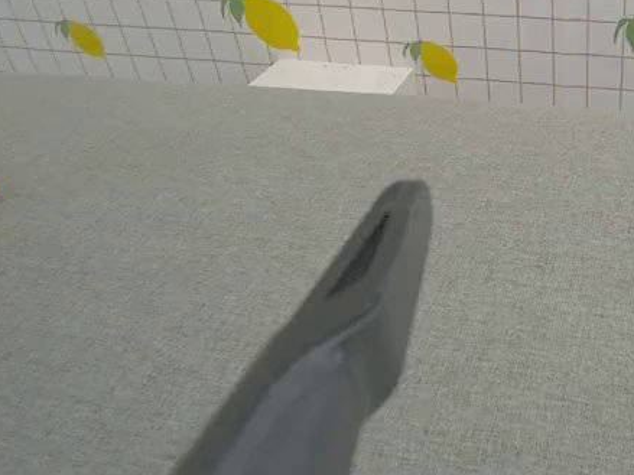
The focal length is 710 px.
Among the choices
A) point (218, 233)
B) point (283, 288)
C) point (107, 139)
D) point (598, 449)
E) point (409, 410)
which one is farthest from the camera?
point (107, 139)

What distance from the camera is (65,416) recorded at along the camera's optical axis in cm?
31.9

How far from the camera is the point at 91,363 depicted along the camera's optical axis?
1.107 feet

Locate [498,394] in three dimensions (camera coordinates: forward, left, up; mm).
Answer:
(272, -68, -60)

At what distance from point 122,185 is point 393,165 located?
15.0 centimetres

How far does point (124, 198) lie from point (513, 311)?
23.1cm

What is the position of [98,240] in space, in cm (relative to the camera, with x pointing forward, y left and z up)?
(40.5, 10.3, 0.0)

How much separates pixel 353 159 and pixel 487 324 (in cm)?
16.0

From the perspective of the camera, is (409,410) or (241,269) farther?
(241,269)

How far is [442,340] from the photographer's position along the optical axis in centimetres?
30.0

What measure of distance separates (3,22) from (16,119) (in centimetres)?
85.3

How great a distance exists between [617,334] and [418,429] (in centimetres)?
8.7

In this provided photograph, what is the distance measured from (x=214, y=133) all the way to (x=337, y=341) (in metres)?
0.414

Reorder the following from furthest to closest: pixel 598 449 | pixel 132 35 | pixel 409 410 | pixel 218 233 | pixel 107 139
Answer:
pixel 132 35
pixel 107 139
pixel 218 233
pixel 409 410
pixel 598 449

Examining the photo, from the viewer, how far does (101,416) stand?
1.031 ft

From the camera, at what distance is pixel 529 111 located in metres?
0.449

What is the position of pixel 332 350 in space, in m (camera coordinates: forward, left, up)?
(0.084, -0.002, -0.012)

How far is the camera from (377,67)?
1055 mm

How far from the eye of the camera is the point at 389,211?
0.334 ft

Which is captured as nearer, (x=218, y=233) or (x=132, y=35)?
(x=218, y=233)

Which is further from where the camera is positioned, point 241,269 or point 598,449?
point 241,269

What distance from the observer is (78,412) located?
0.320 meters

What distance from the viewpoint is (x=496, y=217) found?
1.169ft
